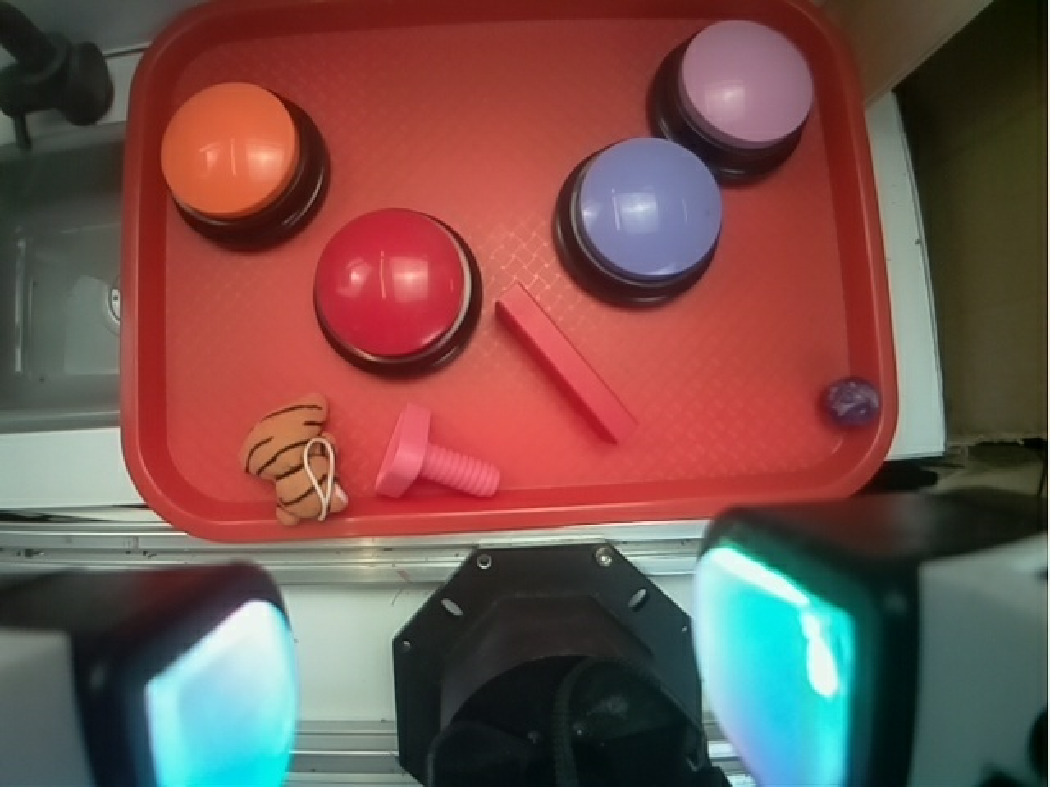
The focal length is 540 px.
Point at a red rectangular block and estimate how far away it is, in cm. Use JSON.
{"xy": [565, 364], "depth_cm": 25.8}
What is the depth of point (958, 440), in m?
0.303
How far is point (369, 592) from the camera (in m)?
0.277
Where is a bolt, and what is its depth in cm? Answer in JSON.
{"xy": [430, 459], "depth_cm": 25.7}
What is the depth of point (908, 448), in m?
0.302
